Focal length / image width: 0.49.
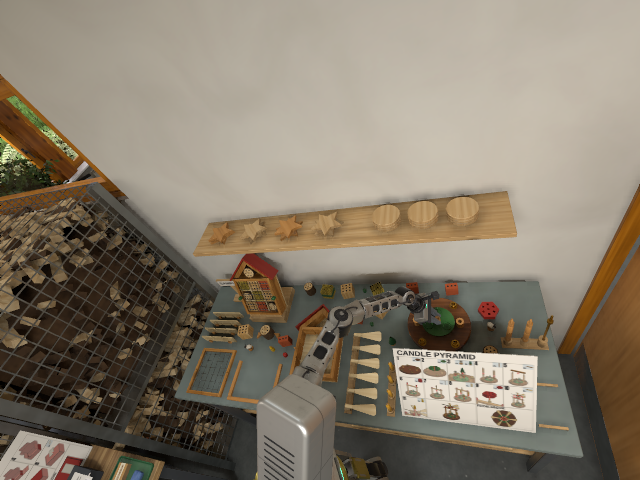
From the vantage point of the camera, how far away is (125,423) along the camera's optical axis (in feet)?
4.573

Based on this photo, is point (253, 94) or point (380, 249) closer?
point (253, 94)

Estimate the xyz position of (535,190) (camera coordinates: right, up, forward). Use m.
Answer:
(0.681, 0.156, 1.031)

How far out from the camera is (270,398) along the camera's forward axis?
1.923ft

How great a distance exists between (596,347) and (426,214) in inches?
45.72

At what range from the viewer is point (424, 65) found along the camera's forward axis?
0.805 m

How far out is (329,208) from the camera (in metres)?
1.270

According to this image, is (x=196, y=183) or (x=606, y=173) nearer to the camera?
(x=606, y=173)

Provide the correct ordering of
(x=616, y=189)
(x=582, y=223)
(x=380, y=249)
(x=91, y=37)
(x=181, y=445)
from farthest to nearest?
(x=181, y=445) → (x=380, y=249) → (x=582, y=223) → (x=616, y=189) → (x=91, y=37)

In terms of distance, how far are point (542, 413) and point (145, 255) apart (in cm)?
170.0

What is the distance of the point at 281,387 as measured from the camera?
614 mm

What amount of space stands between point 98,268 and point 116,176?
0.407 m

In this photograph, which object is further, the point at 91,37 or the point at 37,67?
the point at 37,67

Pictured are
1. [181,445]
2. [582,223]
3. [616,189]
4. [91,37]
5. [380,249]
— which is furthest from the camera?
[181,445]

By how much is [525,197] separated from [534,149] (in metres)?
0.189

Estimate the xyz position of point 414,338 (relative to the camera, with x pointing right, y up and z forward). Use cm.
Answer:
(39.2, -40.8, 135.3)

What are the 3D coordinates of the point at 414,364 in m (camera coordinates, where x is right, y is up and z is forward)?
(0.320, -0.421, 1.103)

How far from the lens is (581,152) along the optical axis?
0.906 meters

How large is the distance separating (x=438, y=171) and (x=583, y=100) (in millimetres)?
382

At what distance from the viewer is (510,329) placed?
114.1 cm

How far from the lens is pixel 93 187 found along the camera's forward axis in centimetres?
132.4

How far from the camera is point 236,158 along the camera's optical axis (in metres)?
1.156

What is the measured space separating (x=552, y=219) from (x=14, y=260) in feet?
6.418
